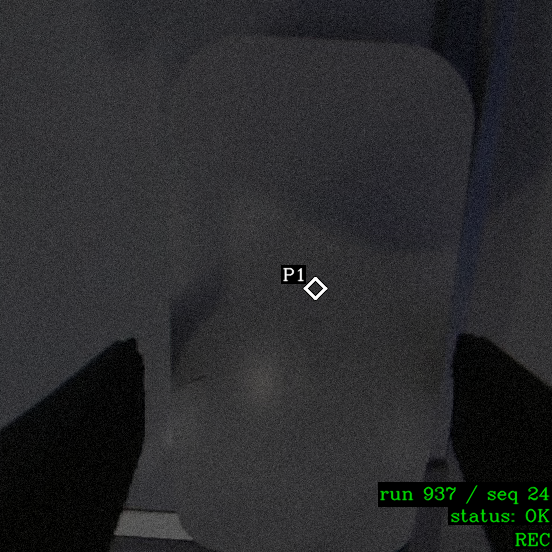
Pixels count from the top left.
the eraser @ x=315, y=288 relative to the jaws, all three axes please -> Right 0.5 cm, up 1.5 cm, forward 1.0 cm
